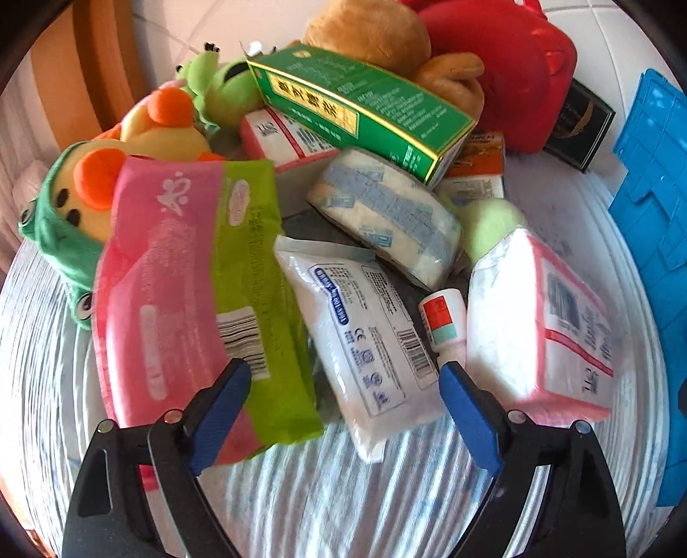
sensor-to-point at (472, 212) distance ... 160 mm
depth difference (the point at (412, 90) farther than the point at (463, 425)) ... 53 mm
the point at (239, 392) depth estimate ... 96 mm
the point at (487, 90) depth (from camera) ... 203 mm
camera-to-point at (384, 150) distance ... 147 mm
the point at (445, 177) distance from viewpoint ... 183 mm
